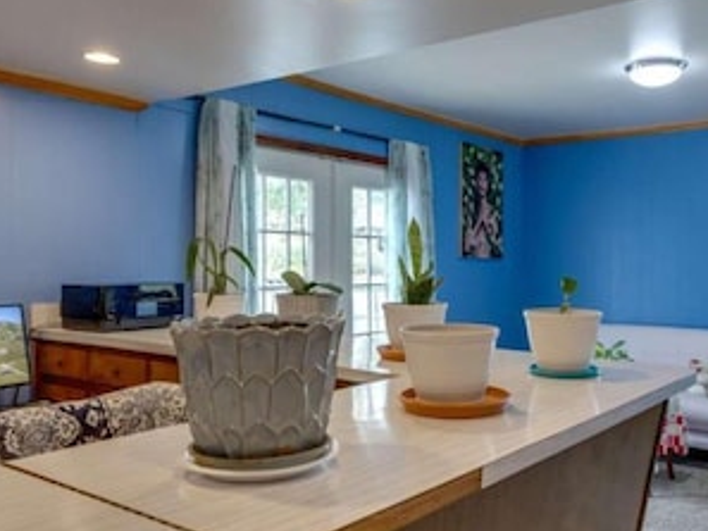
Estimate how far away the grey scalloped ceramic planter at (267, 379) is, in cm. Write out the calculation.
Opposite edges: (171, 334), (343, 334)
Real size ≈ 18.5 cm
Apparent size = 343 - 171 = 172 px
Focal length ≈ 710 px
Distance from the camera = focal length * real size / apparent size = 710 * 18.5 / 172 = 76.4 cm
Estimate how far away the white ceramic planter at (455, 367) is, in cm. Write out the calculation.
Opposite edges: (402, 345), (495, 345)
Real size ≈ 14.1 cm
Apparent size = 495 - 402 = 93 px
Distance from the camera = focal length * real size / apparent size = 710 * 14.1 / 93 = 107.6 cm
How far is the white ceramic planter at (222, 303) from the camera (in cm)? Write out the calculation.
Opposite edges: (194, 305), (245, 304)
Real size ≈ 18.8 cm
Apparent size = sqrt((245 - 194)^2 + (305 - 304)^2) = 51 px
Distance from the camera = focal length * real size / apparent size = 710 * 18.8 / 51 = 261.7 cm
